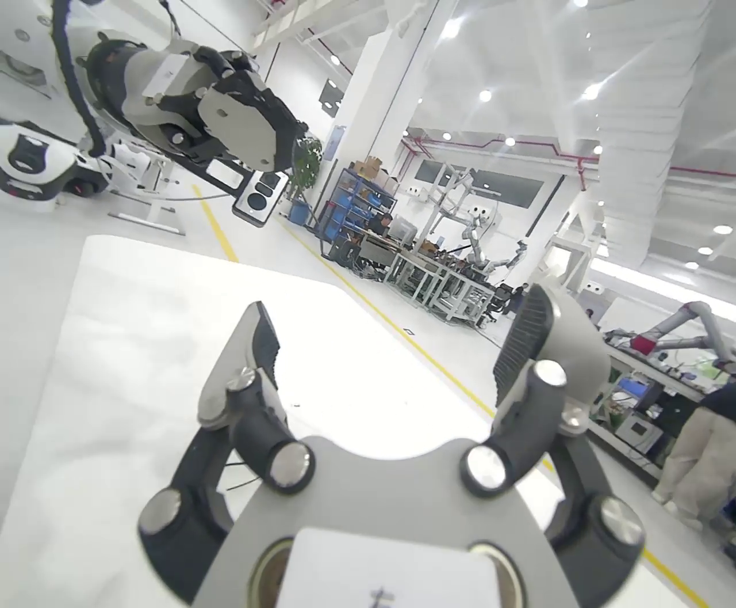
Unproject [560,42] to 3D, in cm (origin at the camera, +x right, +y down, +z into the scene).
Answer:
(235.7, -334.3, 354.1)

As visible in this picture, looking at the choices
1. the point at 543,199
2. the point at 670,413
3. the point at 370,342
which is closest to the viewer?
the point at 370,342

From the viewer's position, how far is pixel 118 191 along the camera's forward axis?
7.804ft

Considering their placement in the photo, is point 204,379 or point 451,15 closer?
point 204,379

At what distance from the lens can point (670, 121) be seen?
3.434 meters

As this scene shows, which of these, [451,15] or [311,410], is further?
[451,15]

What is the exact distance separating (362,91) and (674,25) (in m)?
3.819

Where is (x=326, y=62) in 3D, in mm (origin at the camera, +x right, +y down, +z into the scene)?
(-1531, -5326, 6140)

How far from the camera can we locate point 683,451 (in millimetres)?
1976

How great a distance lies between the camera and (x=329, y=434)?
328 mm

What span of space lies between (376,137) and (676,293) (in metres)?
6.584

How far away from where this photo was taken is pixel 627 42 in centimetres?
303.1

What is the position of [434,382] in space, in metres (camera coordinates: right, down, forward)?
(0.103, 0.223, 0.587)

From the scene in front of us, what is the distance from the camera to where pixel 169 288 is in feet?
1.459

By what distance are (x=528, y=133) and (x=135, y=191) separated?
20.841 ft

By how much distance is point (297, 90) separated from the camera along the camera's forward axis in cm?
613.0

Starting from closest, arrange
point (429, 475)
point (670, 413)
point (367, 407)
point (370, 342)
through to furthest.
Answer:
point (429, 475), point (367, 407), point (370, 342), point (670, 413)

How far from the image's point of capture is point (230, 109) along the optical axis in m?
0.156

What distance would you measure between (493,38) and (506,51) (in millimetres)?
293

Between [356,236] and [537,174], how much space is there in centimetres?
487.6

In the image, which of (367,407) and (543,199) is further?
(543,199)

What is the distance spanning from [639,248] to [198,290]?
756.3cm

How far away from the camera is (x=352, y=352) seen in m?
0.540
